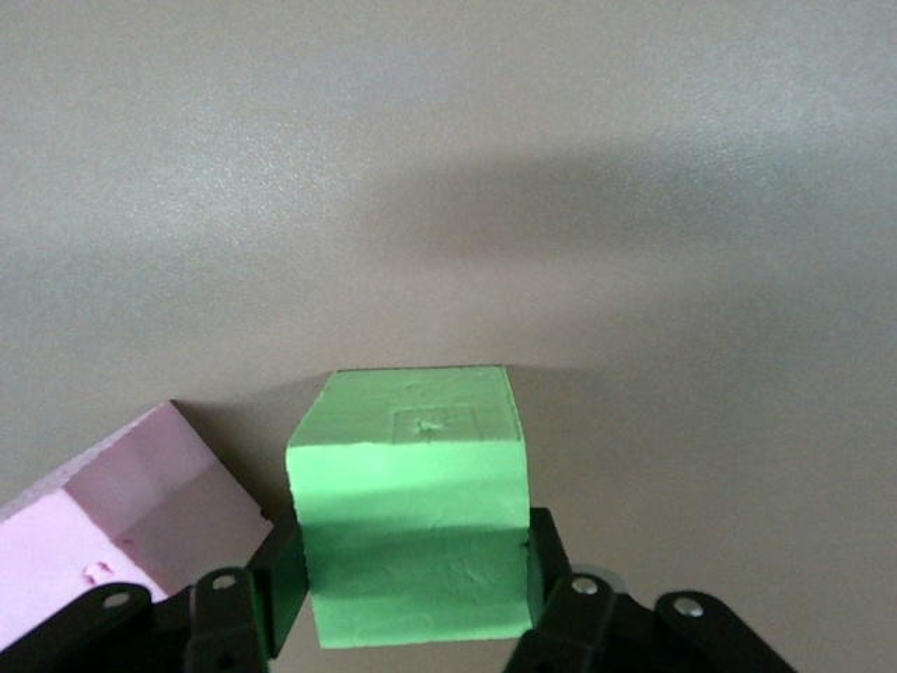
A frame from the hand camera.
<question>Does the green block at pixel (407, 459) fit in 3cm of space side to side? Answer yes or no.</question>
<answer>No.</answer>
<question>Give me a length estimate for the green block at pixel (407, 459).</question>
<answer>Approximately 8.1cm.</answer>
<question>how far away is the pinkish-red block at pixel (145, 511) from the camera in this shot</question>
<answer>Approximately 15.5cm.</answer>
